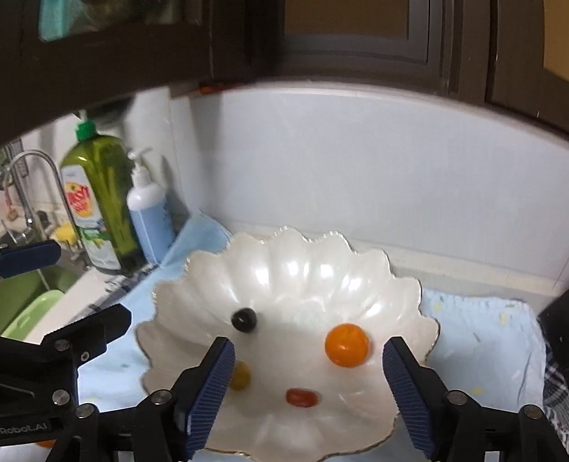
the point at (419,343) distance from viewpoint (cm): 22
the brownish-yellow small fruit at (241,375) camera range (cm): 23
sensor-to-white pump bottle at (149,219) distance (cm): 37
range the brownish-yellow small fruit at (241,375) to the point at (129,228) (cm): 29
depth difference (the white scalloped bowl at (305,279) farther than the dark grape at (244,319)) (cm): 6
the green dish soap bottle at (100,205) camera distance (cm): 34
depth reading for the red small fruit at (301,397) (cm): 22
